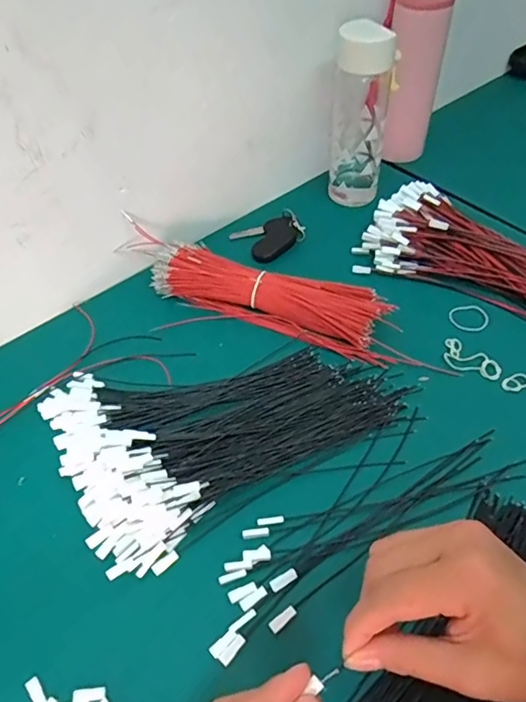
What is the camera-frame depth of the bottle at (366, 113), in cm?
60.4
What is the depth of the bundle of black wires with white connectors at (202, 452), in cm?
45.1
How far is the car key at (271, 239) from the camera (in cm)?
61.1
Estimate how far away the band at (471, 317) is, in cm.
52.4
